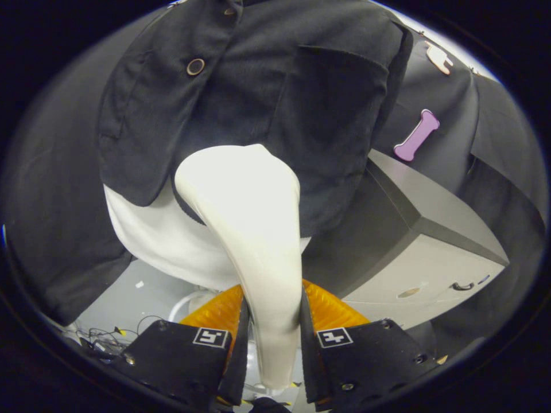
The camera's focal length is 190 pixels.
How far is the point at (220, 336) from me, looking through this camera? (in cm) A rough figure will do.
6 centimeters.

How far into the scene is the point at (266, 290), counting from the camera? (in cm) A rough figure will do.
10 centimeters.

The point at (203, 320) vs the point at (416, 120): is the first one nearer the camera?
Yes.

